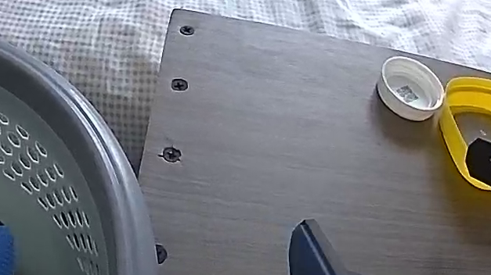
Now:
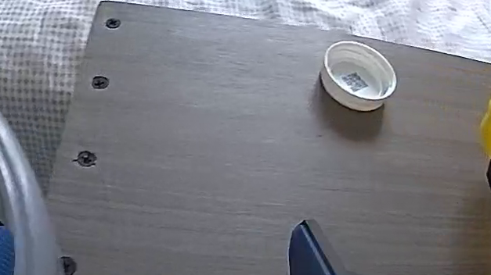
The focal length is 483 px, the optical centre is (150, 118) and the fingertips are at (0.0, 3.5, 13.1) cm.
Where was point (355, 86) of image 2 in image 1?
[408, 98]
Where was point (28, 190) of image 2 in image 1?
[126, 179]
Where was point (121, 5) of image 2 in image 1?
[194, 13]
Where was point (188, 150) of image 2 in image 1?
[263, 151]
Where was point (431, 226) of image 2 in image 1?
[471, 226]
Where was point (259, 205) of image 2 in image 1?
[328, 202]
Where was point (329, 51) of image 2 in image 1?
[385, 65]
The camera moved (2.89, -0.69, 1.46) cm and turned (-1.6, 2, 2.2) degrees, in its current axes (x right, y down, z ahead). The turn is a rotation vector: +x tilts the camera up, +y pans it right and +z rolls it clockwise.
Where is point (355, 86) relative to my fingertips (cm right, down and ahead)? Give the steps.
Match in image 1: (408, 98)
Lens distortion: too large to triangulate
Estimated depth ≈ 23.3 cm
Right of the camera ≈ 10.6 cm
Down from the camera ≈ -1.7 cm
From the fingertips = (right, down, depth) - fingertips = (10.6, -1.7, 23.3) - (0.0, 3.5, 13.1) = (10.6, -5.2, 10.2) cm
Would closing now pinch that exact spot? no
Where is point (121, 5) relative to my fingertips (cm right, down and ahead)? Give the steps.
Match in image 1: (194, 13)
Lens distortion: small
Corrected for the turn = (194, 13) rotated by (1.6, -2, -2.2) degrees = (173, -2)
Shift in x = 173 - 121 = 52 px
Pixels from centre = 173 - 150 = 23 px
Depth = (focal length · move right - pixels from centre · move ahead) / shift = (483 · 2.89 - 23 · 1.46) / 52 = (1395.87 - 33.58) / 52 = 1362.29 / 52 = 26.2 cm
Right of the camera = (x - centre x) · depth / focal length = (121 - 150) · 26.2 / 483 = -1.6 cm
Down from the camera = (y - centre y) · depth / focal length = (5 - 118) · 26.2 / 483 = -6.1 cm
From the fingertips = (right, down, depth) - fingertips = (-1.6, -6.1, 26.2) - (0.0, 3.5, 13.1) = (-1.6, -9.6, 13.1) cm
Would closing now pinch that exact spot? no
